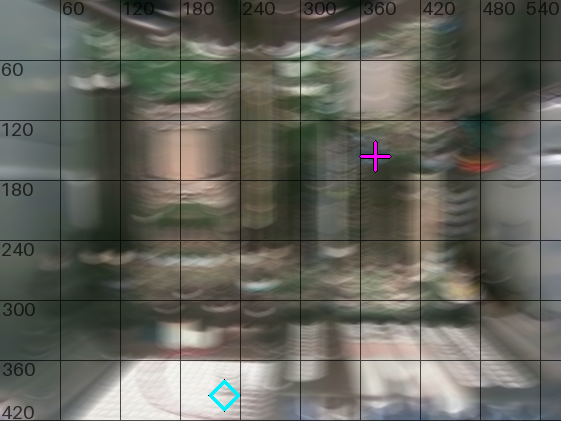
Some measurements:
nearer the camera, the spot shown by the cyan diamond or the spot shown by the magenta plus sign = the spot shown by the cyan diamond
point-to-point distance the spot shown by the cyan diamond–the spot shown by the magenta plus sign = 0.202 m
